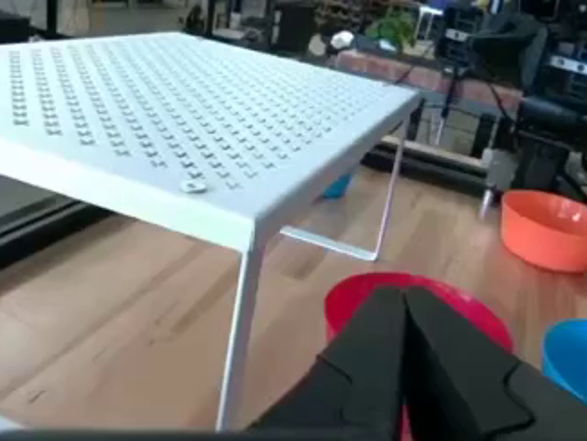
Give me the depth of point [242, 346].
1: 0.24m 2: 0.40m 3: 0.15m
1
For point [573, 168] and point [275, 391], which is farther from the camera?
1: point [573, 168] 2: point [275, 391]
1
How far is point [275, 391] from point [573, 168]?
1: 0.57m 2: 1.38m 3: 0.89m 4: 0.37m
1
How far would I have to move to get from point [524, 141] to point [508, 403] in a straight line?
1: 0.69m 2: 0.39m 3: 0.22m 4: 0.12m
1
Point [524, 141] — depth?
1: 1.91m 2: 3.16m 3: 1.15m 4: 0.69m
4
